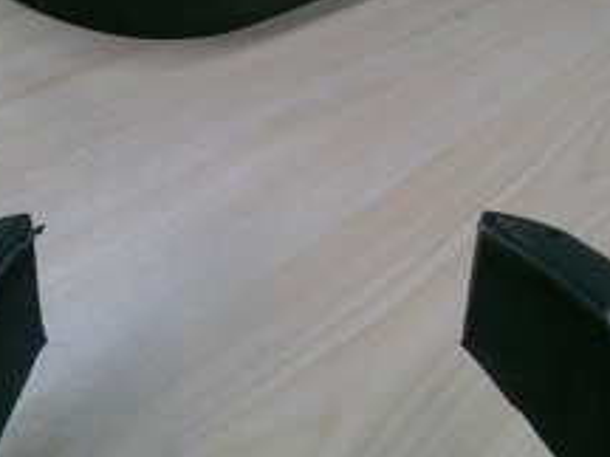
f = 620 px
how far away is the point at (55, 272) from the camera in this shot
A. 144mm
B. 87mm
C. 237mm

A.

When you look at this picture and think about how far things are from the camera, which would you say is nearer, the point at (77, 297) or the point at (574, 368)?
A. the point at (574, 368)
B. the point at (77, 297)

A.

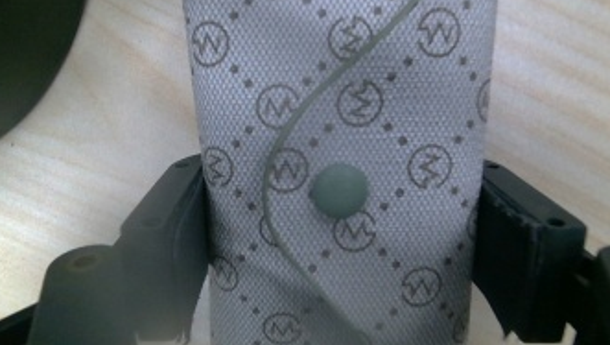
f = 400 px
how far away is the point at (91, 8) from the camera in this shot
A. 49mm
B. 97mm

B.

